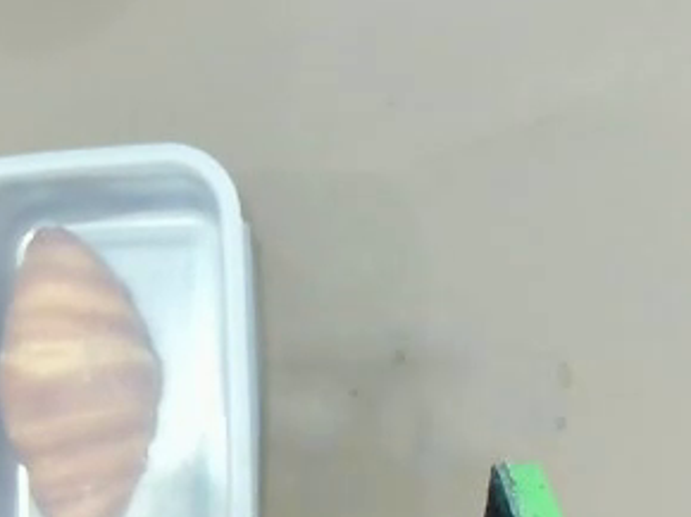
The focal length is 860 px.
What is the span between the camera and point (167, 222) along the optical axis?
0.399 metres

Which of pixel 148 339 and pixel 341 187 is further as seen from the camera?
pixel 341 187

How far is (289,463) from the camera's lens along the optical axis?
386mm

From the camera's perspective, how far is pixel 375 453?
0.387 metres

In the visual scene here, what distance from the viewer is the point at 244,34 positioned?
42.2 cm

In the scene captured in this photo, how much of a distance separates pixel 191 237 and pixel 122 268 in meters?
0.035

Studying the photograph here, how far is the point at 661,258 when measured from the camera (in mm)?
405

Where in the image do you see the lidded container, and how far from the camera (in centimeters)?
(96, 380), 34.8 centimeters

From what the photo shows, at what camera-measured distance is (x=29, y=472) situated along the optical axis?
0.344m

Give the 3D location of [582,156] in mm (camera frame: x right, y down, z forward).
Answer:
(116, -50, 413)

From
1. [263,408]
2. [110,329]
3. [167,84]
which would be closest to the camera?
[110,329]

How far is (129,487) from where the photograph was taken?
0.361 m

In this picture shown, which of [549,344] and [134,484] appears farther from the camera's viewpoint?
[549,344]

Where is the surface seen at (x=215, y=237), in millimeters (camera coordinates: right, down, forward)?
(-59, -10, 399)

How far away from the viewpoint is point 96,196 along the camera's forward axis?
37.6 cm

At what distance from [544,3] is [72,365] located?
0.289 metres

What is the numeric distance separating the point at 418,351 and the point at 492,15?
0.172 metres

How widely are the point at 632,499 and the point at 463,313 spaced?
120 millimetres
